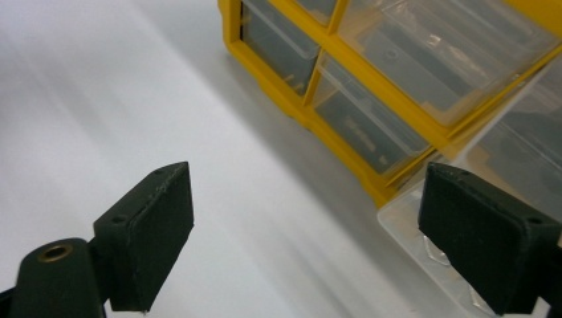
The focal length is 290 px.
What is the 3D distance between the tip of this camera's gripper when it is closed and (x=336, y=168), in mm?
209

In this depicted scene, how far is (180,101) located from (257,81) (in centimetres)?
9.4

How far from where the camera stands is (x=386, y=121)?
228 millimetres

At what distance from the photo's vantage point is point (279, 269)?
26.0 centimetres

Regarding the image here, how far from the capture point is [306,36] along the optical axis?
0.249m

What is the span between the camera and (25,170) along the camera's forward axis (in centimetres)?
26.7

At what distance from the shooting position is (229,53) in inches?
14.58

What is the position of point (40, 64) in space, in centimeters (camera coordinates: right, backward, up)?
(-27.0, -32.2, 10.7)

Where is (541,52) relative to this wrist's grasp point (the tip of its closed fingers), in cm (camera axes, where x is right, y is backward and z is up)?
(11.4, -2.3, 5.7)

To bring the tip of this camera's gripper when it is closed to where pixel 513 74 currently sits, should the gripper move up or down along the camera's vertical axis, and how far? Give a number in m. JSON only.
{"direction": "up", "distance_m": 0.051}

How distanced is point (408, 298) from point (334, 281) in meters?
0.071

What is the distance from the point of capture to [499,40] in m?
0.148

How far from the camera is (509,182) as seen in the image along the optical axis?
18.6 centimetres

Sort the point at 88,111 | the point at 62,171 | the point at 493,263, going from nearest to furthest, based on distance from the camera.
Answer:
the point at 493,263 < the point at 62,171 < the point at 88,111

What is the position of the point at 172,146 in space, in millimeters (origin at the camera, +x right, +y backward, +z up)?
(-112, -300, 13)

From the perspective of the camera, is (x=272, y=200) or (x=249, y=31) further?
(x=249, y=31)

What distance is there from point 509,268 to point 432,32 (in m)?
0.155

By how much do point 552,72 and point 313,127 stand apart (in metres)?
0.199

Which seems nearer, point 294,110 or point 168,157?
point 168,157

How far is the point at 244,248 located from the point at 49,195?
0.184 meters

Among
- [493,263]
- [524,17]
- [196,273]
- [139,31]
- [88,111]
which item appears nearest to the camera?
[493,263]

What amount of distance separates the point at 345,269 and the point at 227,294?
0.358 feet

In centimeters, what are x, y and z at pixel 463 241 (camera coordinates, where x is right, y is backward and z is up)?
(5.1, -8.0, -2.3)

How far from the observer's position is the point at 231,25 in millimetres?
328

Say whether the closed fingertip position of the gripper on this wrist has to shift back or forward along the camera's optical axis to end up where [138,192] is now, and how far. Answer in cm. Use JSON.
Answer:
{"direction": "back", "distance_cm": 3.5}

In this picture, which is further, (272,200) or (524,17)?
(272,200)

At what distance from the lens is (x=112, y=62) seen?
337mm
